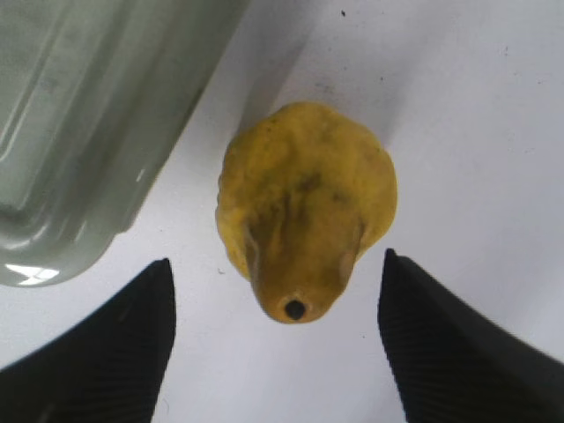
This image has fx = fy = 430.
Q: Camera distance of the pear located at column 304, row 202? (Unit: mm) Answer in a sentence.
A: The pear located at column 304, row 202 has a depth from the camera of 133 mm.
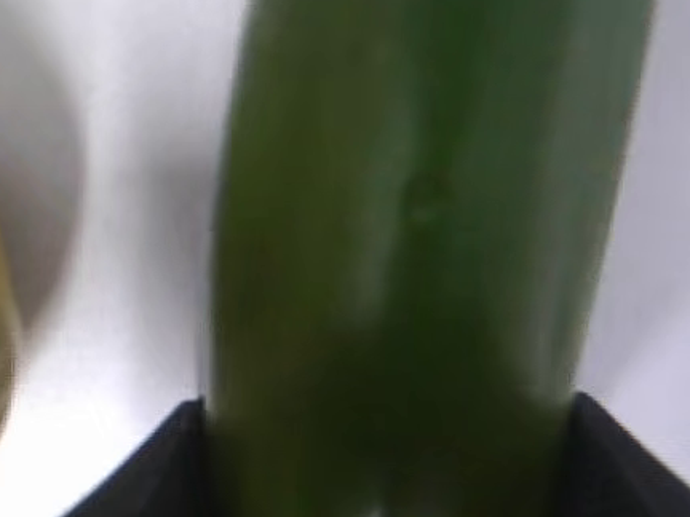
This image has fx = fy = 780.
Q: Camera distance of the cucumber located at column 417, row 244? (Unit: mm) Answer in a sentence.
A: The cucumber located at column 417, row 244 has a depth from the camera of 82 mm.
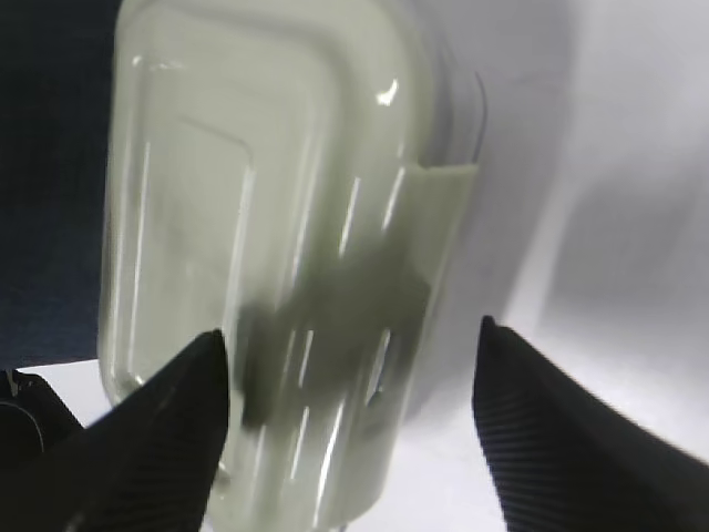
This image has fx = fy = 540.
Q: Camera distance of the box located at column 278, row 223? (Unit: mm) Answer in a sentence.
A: The box located at column 278, row 223 has a depth from the camera of 115 mm.
